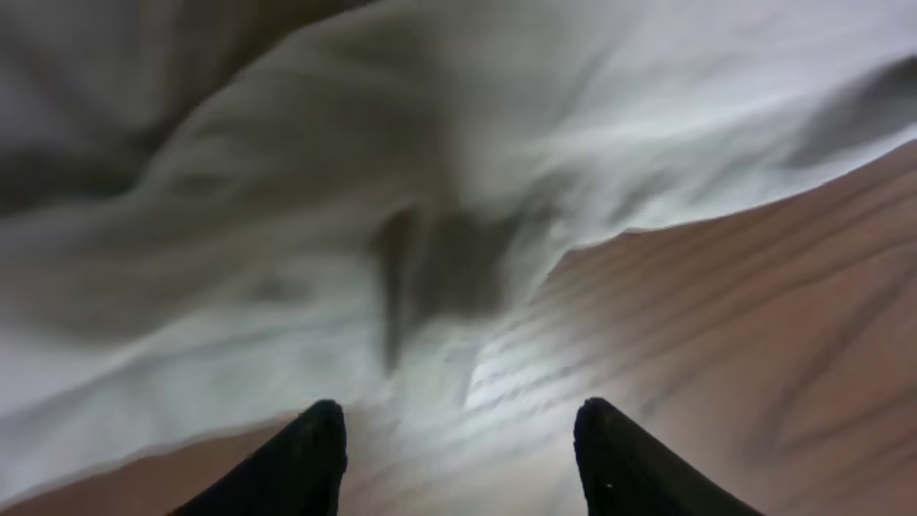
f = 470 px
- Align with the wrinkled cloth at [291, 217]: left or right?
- Left.
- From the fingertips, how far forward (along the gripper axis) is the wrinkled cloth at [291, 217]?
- 39 millimetres.
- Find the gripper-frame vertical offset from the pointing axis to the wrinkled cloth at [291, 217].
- Up: 30 millimetres.
